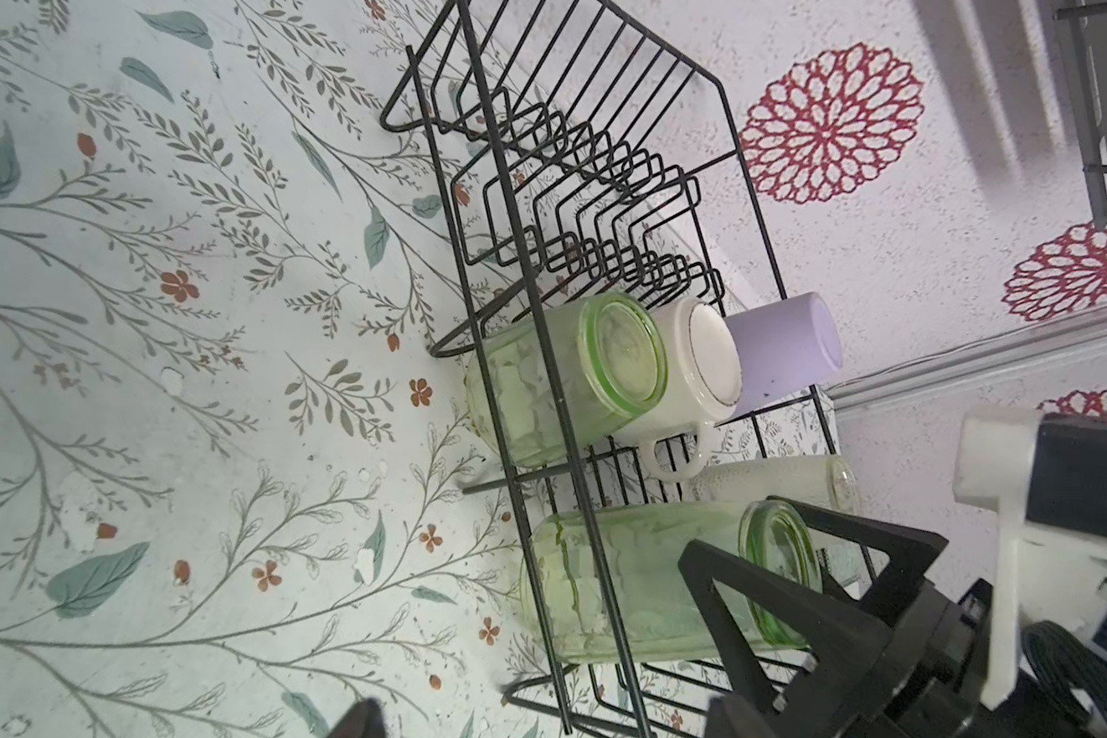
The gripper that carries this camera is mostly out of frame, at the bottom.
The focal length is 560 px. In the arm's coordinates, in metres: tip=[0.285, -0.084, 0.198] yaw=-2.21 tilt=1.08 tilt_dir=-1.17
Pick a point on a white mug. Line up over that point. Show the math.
White mug: pixel (704, 362)
Going straight down, the gripper lands at: (204, 695)
Offset right in the image ≈ 0.223 m
Offset up in the image ≈ 0.177 m
Image right, in the arm's axes = (cos(yaw), sin(yaw)) = (cos(-2.21), sin(-2.21)) = (-0.597, -0.803)
Image up, in the arm's axes = (-sin(yaw), cos(yaw)) = (0.803, -0.597)
Move = offset right · image right + offset up · image up = 0.223 · (-0.597, -0.803) + 0.177 · (0.803, -0.597) = (0.009, -0.285) m
Goal = tip + move = (0.285, -0.084) + (0.009, -0.285) = (0.294, -0.369) m
Length of the move = √(0.009² + (-0.285)²) = 0.285 m
Lined up before the move (within 0.02 m)? 0.285 ≥ 0.02, so no
